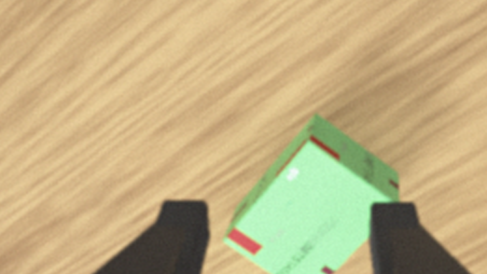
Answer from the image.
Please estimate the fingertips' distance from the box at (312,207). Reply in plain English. The distance from the fingertips to the box is 19.9 cm.
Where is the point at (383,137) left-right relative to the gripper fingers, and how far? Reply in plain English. With respect to the gripper tips, the lateral displacement of the point at (383,137) is 4.2 cm right.
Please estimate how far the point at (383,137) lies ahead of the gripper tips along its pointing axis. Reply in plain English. To be level with the point at (383,137), the gripper must still advance 19.5 cm.
